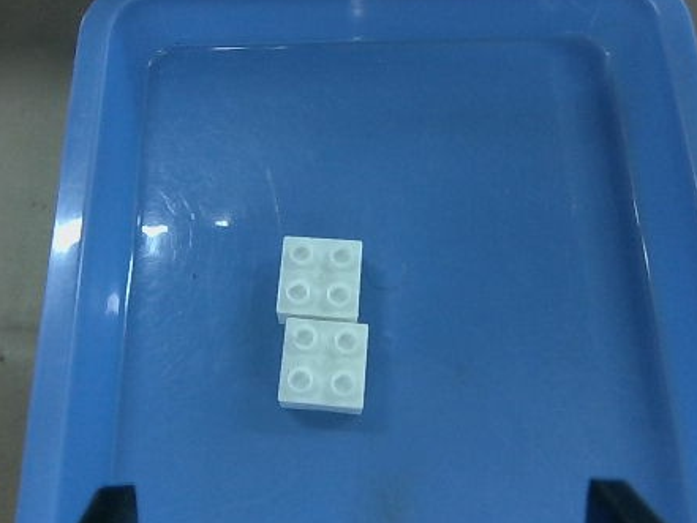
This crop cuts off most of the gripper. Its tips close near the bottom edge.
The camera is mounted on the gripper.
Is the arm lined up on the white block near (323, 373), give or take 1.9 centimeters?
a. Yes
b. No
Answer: a.
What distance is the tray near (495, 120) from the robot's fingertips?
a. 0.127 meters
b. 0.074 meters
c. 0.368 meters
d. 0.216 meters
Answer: d.
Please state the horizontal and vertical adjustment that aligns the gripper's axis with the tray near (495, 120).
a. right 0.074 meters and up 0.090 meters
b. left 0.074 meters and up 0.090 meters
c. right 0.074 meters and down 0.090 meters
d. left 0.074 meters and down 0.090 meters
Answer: a.
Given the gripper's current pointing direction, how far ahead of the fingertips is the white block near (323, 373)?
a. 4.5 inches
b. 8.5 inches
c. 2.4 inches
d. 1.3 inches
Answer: a.
